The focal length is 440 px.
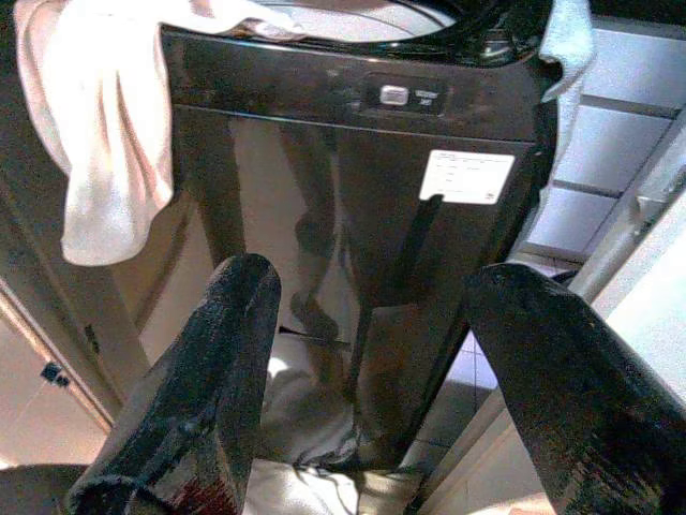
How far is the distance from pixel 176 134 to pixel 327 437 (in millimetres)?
603

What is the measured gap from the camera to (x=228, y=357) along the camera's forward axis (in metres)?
0.065

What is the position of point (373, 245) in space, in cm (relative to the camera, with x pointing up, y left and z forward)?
(0.6, -3.0, 41.1)

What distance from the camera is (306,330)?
0.528 meters

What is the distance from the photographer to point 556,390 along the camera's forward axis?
0.228ft

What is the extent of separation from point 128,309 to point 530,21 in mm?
535

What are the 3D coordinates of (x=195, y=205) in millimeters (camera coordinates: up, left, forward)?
(44, 138, 406)

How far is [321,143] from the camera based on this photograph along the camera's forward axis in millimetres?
346

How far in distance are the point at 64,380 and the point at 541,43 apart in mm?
906

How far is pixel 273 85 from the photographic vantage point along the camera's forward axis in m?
0.321

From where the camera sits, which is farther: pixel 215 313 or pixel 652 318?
pixel 652 318

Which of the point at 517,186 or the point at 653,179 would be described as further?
the point at 517,186

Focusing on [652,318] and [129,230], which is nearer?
[652,318]

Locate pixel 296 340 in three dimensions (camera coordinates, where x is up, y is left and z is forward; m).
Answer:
(-0.113, 0.058, 0.546)

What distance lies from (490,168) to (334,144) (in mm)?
127

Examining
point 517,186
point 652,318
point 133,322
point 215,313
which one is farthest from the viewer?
point 133,322

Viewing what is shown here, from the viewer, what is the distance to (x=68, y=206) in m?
0.355

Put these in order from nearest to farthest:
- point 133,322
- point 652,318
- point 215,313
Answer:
point 215,313 < point 652,318 < point 133,322

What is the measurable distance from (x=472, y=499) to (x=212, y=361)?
594 mm

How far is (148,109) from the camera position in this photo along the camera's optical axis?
332 mm

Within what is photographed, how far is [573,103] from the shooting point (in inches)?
12.40

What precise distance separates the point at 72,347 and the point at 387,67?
2.259 feet

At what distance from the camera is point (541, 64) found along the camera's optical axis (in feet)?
0.986
